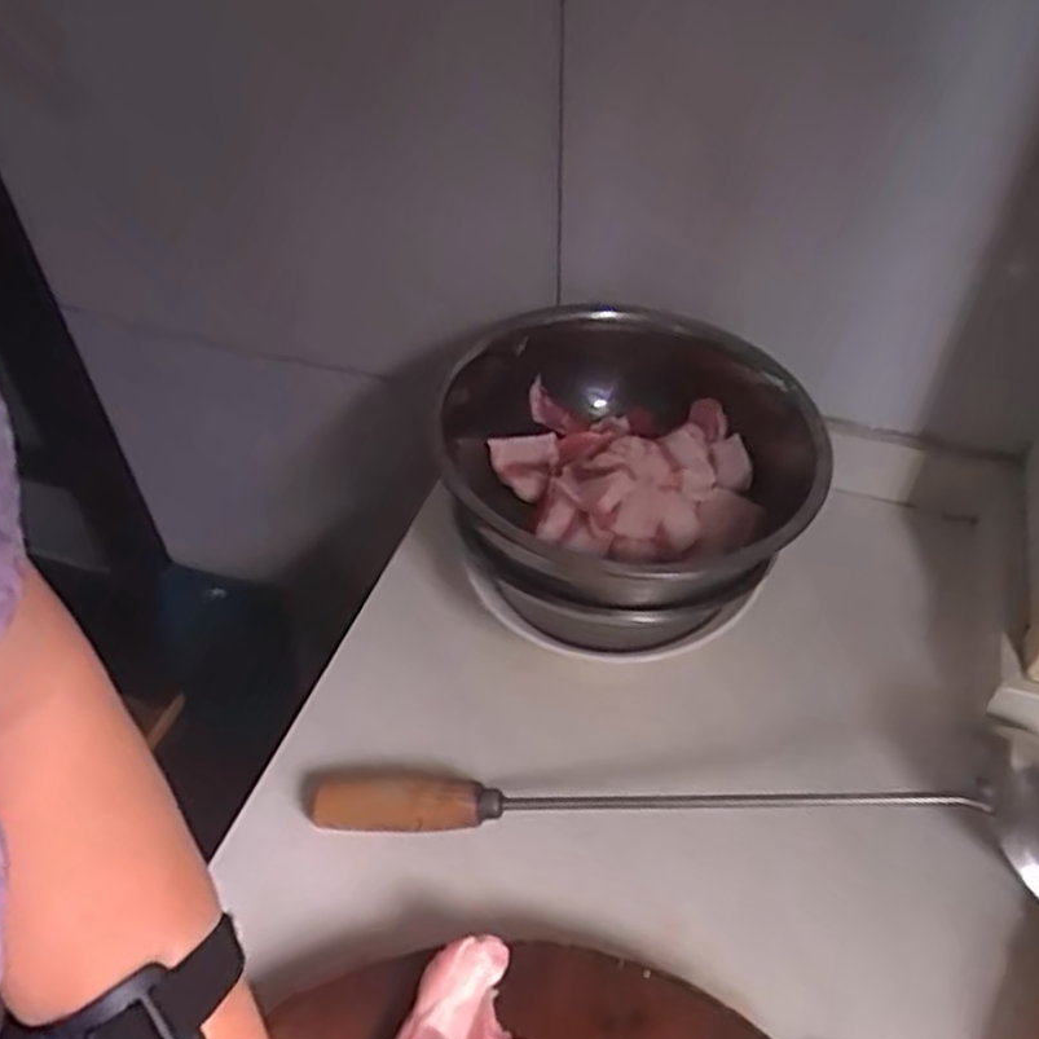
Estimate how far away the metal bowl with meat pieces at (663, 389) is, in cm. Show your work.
Opposite edges: (435, 456), (831, 456)
Real size ≈ 23.7 cm
Size in pixels = 831 - 435 = 396 px
Focal length ≈ 910 px
Distance from the camera = focal length · real size / size in pixels = 910 · 23.7 / 396 = 54.5 cm
